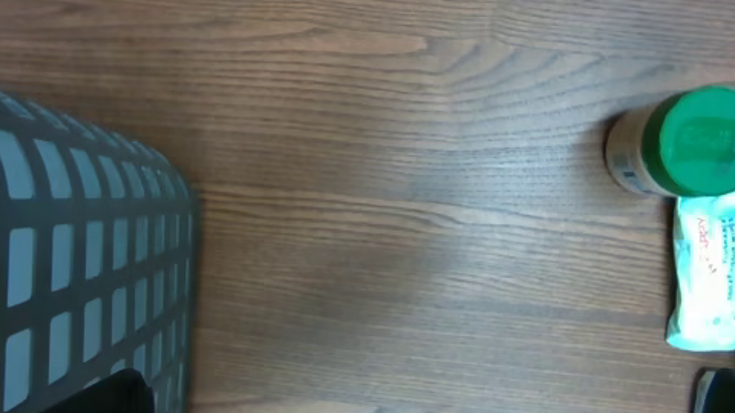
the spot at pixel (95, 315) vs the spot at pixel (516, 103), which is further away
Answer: Between the spot at pixel (516, 103) and the spot at pixel (95, 315), the one that lies farther from the camera is the spot at pixel (516, 103).
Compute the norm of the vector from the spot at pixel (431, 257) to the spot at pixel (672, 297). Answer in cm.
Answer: The actual distance between the spot at pixel (431, 257) and the spot at pixel (672, 297) is close to 19 cm.
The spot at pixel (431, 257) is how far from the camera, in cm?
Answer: The spot at pixel (431, 257) sits 38 cm from the camera.
